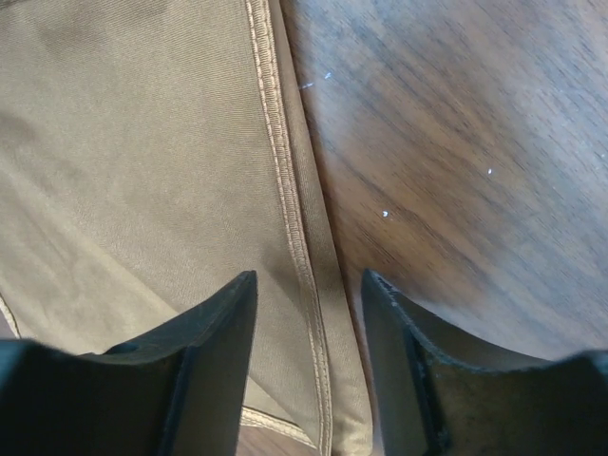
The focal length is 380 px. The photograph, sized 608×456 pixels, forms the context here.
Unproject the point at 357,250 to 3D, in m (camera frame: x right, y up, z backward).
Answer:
(0.018, -0.006, -0.148)

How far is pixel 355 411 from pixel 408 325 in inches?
4.60

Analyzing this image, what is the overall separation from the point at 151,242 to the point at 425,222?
12.8cm

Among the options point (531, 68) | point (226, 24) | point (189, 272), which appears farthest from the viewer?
point (189, 272)

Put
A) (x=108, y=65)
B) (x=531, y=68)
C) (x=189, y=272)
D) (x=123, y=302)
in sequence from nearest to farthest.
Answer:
(x=531, y=68), (x=108, y=65), (x=189, y=272), (x=123, y=302)

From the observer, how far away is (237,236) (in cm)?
16.3

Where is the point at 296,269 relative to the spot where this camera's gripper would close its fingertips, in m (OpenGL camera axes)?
(-0.005, 0.003, -0.010)

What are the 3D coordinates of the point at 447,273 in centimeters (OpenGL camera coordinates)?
(5.1, -1.5, -14.0)

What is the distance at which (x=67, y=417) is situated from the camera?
0.039 m

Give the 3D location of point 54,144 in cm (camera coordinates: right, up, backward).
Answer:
(-12.3, 4.3, -17.7)

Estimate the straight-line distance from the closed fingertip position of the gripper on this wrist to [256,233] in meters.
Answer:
0.030

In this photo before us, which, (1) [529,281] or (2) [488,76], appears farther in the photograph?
(1) [529,281]

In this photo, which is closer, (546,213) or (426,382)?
(426,382)

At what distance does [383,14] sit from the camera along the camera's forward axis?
11.3 centimetres

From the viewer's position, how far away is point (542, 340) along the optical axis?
0.452 ft

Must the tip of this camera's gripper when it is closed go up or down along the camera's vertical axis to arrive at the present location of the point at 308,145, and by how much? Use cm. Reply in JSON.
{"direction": "up", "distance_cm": 5.0}

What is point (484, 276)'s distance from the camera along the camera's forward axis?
136mm

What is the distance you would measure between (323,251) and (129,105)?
101 millimetres

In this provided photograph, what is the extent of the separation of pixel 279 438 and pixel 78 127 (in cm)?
19.3

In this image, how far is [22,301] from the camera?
0.796ft

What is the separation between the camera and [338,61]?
4.82 inches

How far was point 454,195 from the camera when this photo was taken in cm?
12.8

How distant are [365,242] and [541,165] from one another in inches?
2.53

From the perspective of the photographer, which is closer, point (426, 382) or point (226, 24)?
point (426, 382)

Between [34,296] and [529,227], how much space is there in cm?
27.7

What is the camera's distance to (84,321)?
0.228 m

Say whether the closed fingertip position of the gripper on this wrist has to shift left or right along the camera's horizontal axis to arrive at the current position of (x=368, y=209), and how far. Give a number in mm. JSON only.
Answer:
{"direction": "right", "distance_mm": 22}
